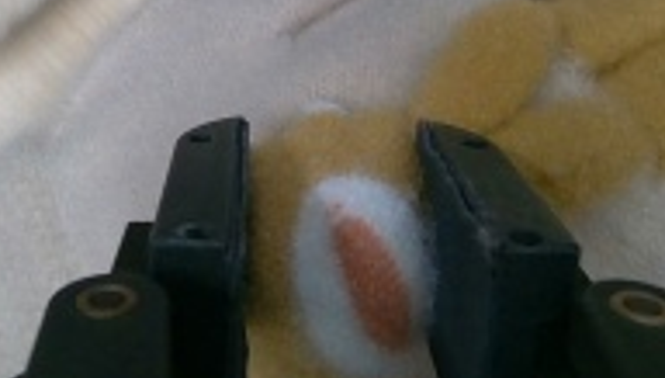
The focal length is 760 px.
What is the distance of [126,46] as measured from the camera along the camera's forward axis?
0.522 feet

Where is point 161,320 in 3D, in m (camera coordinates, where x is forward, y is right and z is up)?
(0.066, -0.015, -0.012)

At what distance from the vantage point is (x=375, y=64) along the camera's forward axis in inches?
5.52

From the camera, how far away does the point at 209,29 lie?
0.515 ft

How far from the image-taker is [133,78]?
6.20 inches

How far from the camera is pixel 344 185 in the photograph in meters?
0.096

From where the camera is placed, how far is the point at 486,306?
0.076 metres

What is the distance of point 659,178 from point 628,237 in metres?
0.011

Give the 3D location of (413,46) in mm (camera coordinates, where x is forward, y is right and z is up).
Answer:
(139, 15, 26)

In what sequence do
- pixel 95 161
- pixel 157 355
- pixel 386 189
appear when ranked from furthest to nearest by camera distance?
pixel 95 161, pixel 386 189, pixel 157 355

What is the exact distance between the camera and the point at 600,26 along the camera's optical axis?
5.31 inches

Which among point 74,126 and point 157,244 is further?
point 74,126

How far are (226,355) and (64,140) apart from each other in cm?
9.8

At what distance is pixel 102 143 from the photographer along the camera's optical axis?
15.6 cm

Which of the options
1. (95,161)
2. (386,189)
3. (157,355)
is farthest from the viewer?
(95,161)

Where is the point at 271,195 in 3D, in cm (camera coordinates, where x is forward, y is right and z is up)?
(9.9, -0.8, -0.1)

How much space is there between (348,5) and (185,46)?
0.117 feet

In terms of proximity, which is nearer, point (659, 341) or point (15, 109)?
point (659, 341)

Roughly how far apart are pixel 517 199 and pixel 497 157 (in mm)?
11

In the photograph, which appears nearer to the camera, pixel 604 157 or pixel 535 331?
pixel 535 331

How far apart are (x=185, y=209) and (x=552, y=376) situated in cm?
4.0

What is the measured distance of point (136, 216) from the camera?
0.487 ft

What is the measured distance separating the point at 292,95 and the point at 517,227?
0.247 feet
